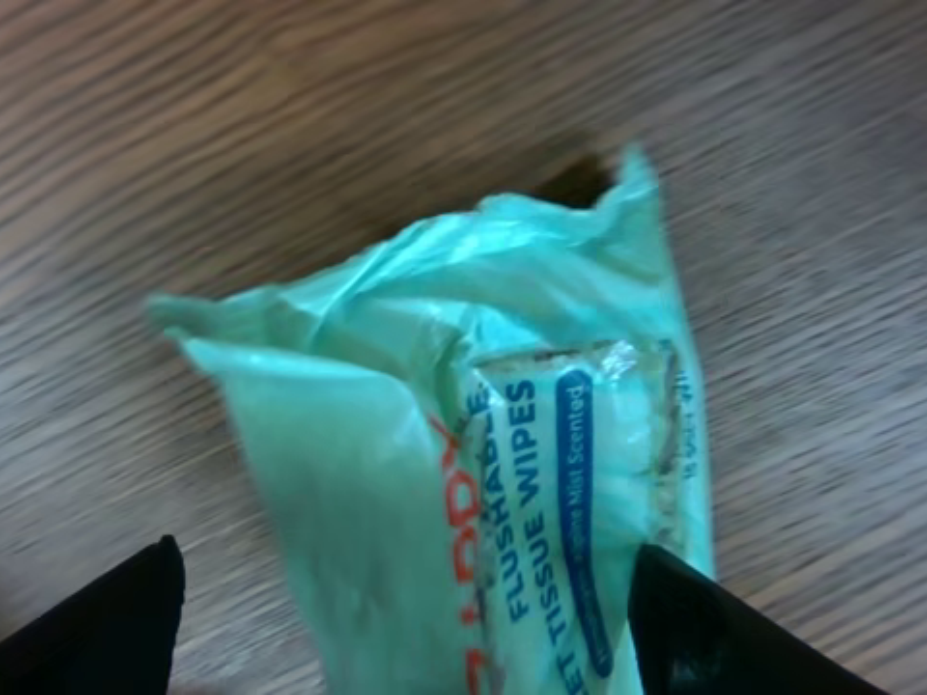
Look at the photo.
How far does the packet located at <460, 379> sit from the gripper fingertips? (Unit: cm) 3.1 centimeters
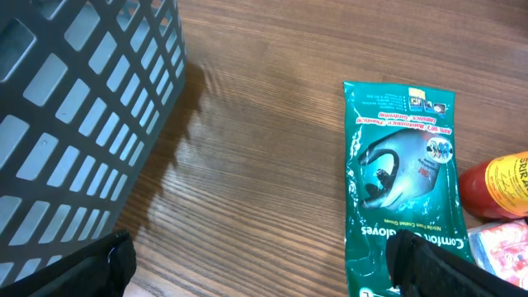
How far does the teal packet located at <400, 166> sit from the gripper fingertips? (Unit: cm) 25.8 centimeters
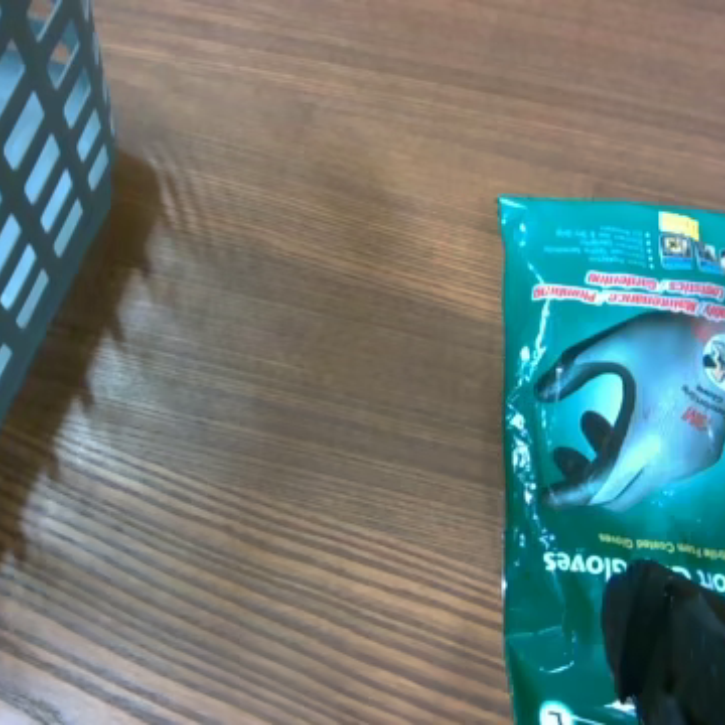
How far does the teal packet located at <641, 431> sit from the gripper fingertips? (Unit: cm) 25.5 centimeters
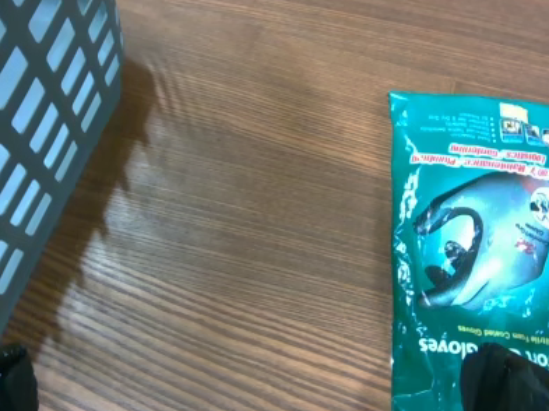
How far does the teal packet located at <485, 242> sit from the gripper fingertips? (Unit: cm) 25.7 centimeters
